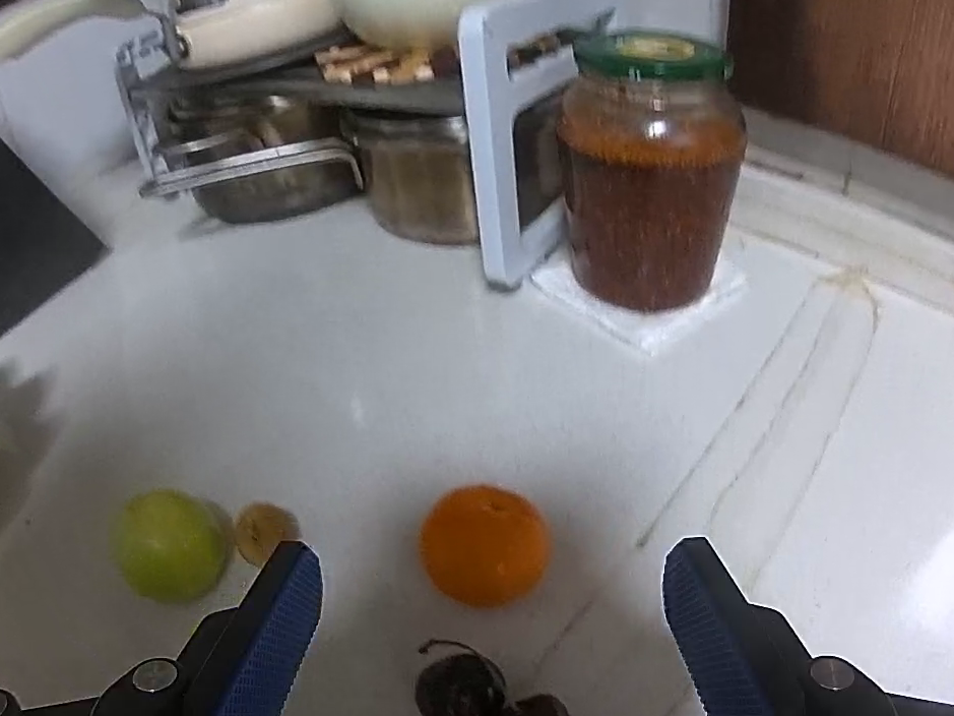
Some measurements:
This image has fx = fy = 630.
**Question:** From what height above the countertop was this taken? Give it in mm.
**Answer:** 219

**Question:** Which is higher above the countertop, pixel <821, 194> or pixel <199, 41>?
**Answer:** pixel <199, 41>

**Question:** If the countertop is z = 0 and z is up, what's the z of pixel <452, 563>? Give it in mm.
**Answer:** 29

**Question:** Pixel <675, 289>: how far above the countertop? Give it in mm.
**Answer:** 19

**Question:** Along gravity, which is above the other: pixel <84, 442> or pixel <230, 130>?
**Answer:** pixel <230, 130>

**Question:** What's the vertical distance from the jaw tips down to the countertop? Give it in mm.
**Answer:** 104

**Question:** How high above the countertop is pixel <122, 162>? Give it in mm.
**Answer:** 47

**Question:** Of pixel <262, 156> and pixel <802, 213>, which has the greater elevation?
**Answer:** pixel <262, 156>

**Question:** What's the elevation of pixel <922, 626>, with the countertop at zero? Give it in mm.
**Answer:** 0

